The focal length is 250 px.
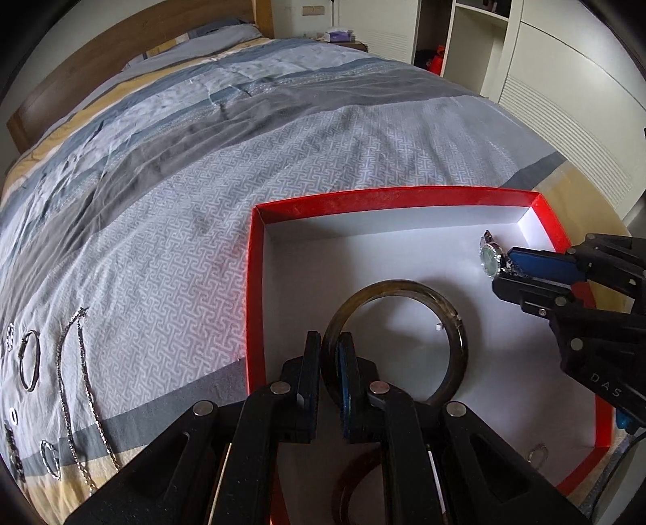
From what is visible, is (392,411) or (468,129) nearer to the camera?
(392,411)

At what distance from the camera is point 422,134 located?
21.7cm

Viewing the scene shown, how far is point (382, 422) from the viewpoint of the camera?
2.64 inches

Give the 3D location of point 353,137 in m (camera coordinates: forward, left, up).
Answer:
(0.206, -0.024, 0.128)

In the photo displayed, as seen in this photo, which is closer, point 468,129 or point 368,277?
point 368,277

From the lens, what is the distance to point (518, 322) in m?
0.13

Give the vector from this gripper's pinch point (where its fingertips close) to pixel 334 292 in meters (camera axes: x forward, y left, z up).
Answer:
(0.008, -0.004, 0.025)

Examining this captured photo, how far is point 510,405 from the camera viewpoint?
10.5 centimetres

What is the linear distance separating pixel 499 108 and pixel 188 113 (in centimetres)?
55.6

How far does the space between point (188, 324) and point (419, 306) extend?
135 millimetres

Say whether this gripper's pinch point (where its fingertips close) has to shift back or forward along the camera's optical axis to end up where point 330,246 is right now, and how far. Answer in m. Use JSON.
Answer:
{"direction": "forward", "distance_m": 0.021}

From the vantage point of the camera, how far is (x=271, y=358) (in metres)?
0.11

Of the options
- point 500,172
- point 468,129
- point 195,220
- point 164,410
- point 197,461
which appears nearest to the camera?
point 197,461

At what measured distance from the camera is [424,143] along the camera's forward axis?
0.683ft

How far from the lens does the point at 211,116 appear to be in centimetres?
26.8

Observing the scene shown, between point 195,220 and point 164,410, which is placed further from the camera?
point 195,220

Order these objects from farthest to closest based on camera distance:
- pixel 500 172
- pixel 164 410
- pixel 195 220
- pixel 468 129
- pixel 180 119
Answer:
1. pixel 180 119
2. pixel 468 129
3. pixel 500 172
4. pixel 195 220
5. pixel 164 410

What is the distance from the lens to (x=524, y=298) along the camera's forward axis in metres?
0.11

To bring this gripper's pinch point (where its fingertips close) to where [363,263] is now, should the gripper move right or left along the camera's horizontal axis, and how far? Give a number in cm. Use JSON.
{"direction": "right", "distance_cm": 2.1}

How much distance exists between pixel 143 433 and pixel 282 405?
108 mm

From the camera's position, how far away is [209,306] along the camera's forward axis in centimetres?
13.3

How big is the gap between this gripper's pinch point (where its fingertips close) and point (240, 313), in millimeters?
51

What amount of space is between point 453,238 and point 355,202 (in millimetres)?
77

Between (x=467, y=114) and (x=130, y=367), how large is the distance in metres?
0.46

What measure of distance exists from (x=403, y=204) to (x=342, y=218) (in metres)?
0.04

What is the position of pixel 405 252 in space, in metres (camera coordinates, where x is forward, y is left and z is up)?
(0.150, -0.048, 0.014)

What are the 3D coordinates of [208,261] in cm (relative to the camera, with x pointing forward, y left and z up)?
(14.7, 7.7, 0.9)
